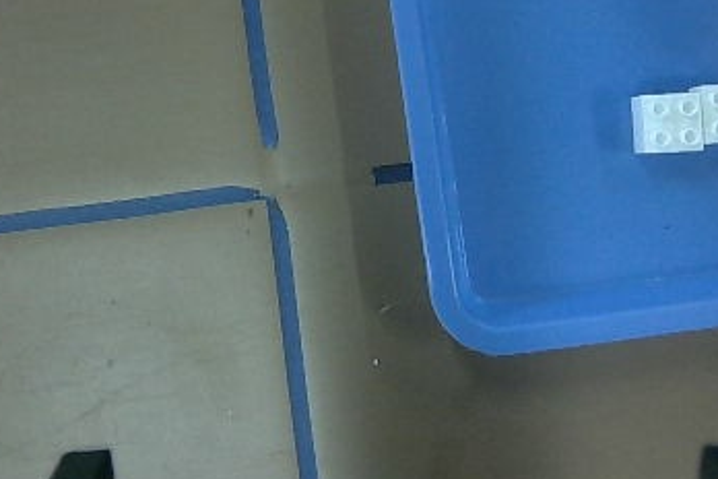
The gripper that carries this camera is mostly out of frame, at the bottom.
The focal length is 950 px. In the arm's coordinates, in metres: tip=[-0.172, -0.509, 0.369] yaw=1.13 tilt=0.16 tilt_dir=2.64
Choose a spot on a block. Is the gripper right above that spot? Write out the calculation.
Block: pixel (669, 122)
Spot straight below the gripper: (355, 254)
Offset right in the picture ~ 0.171 m
Offset up in the picture ~ 0.071 m
Picture right, in the arm's axes = (cos(yaw), sin(yaw)) = (cos(1.13), sin(1.13)) = (0.427, 0.904)
Picture up, in the arm's axes = (-sin(yaw), cos(yaw)) = (-0.904, 0.427)
Move = offset right * picture right + offset up * picture up = 0.171 * (0.427, 0.904) + 0.071 * (-0.904, 0.427) = (0.009, 0.185) m
New position = tip + move = (-0.172, -0.509) + (0.009, 0.185) = (-0.163, -0.324) m
Distance to move = sqrt(0.009**2 + 0.185**2) = 0.185 m
Lined up (within 0.02 m)? 0.185 >= 0.02, so no
